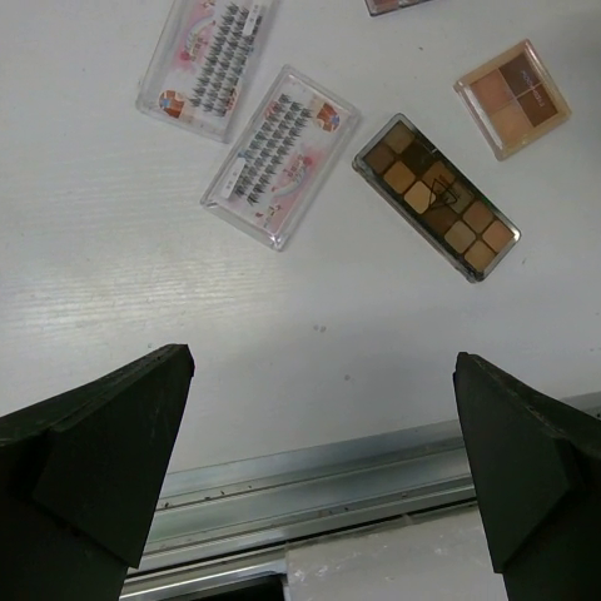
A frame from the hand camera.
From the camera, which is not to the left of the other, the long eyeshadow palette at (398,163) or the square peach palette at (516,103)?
the square peach palette
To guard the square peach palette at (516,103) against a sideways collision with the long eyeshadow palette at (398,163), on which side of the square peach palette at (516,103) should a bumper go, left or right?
left
